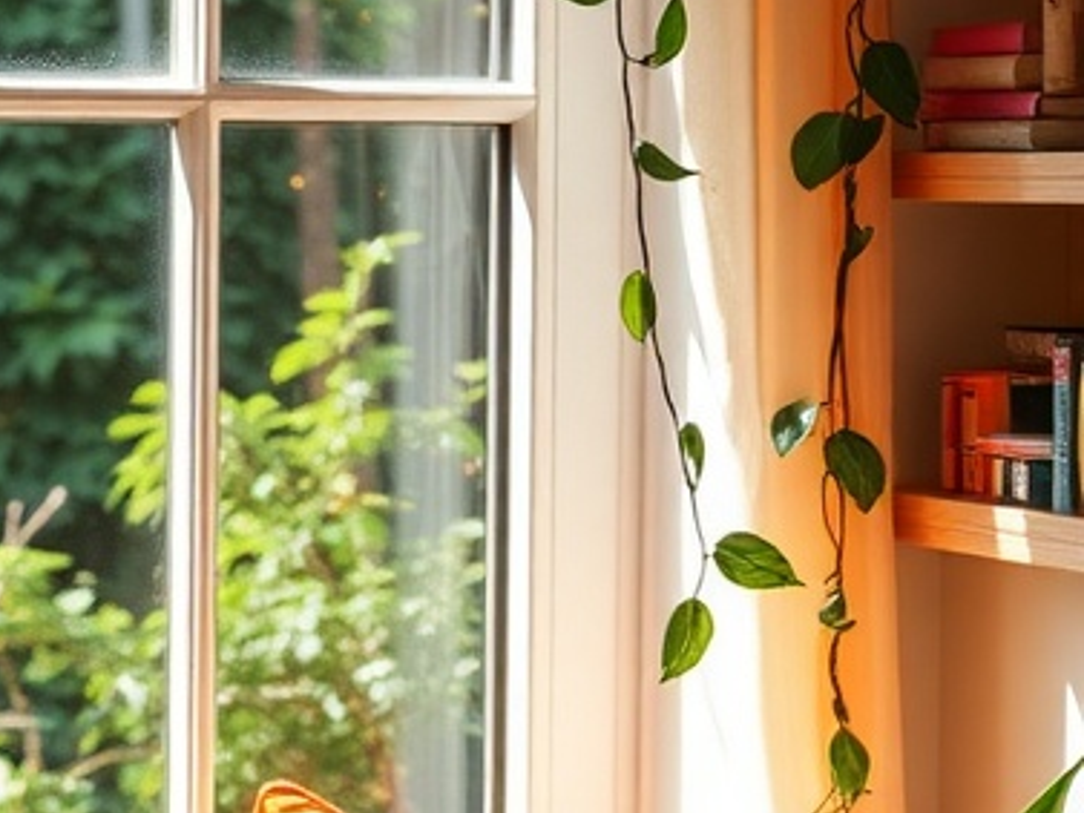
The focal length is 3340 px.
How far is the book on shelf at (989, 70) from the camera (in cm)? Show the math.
Edge pixels: (923, 72), (1039, 72)
Real span: about 9.0 cm
Span in pixels = 1039 - 923 = 116 px
Distance = focal length * real span / span in pixels = 3340 * 9.0 / 116 = 259.1 cm
